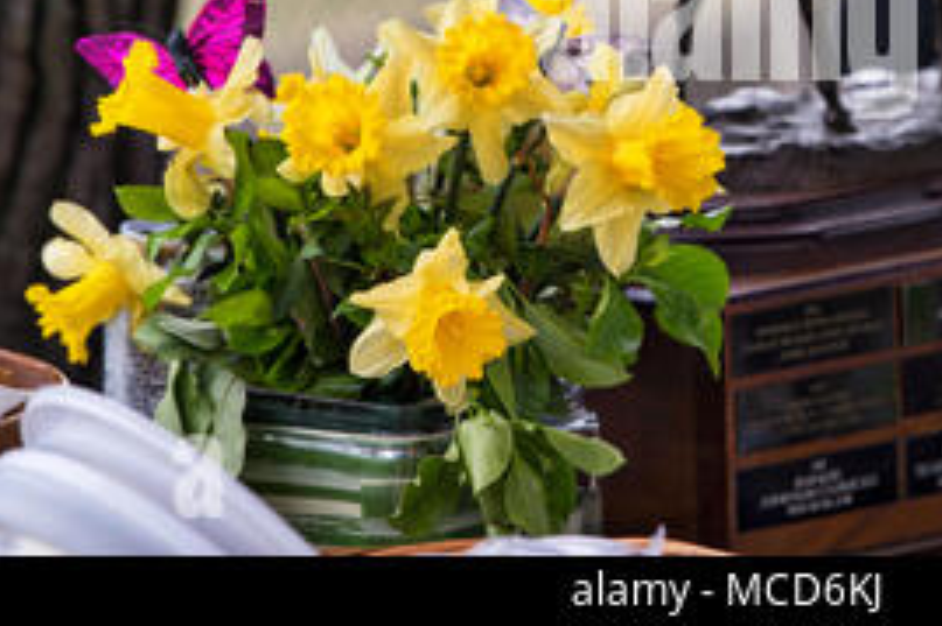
camera distance: the pink butterfly ornament @ (197, 40) less than the spot at pixel (779, 47)?
A: No
B: Yes
B
Depth of the clear vase @ (369, 466) from the viewer?
A: 84 cm
B: 29 cm
C: 50 cm
D: 143 cm
D
For the log: distance between the flower arrangement @ (407, 239) and the clear vase @ (369, 466)?
A: 9 cm
B: 5 cm
A
Compare the depth of the flower arrangement @ (407, 239) and the spot at pixel (1, 295); which is closer to the camera?
A: the spot at pixel (1, 295)
B: the flower arrangement @ (407, 239)
B
How far is the pink butterfly ornament @ (197, 40) to the spot at pixel (1, 295)?
A: 37 cm
B: 83 cm
C: 25 cm
D: 55 cm
D
Compute the depth of the spot at pixel (320, 173) in camera coordinates.
A: 142 cm
B: 96 cm
A
Can you tell how far the spot at pixel (78, 12) is from the camera?
A: 82 cm
B: 308 cm
C: 127 cm
D: 198 cm
D
